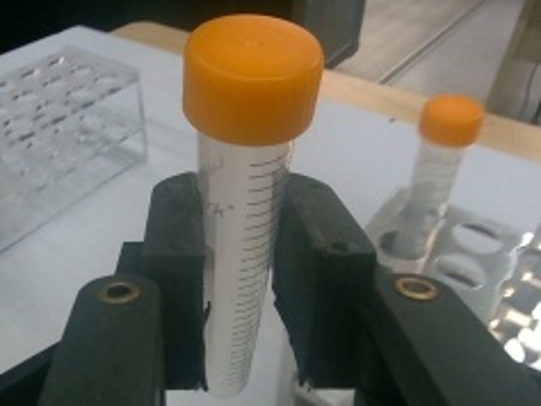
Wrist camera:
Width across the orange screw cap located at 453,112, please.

About 0.8 in.

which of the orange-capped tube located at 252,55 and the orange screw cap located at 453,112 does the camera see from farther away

The orange screw cap.

